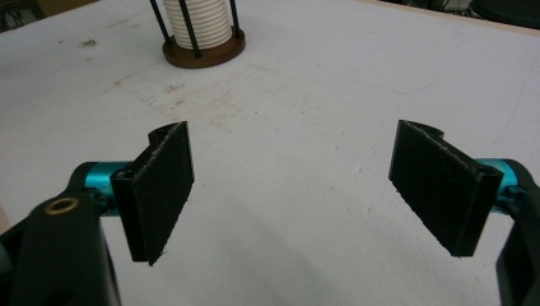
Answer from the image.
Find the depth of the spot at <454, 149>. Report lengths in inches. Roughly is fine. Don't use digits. three inches
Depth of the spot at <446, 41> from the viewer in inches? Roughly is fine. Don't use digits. thirteen inches
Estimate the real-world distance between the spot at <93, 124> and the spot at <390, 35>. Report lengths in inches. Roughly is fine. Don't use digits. fourteen inches
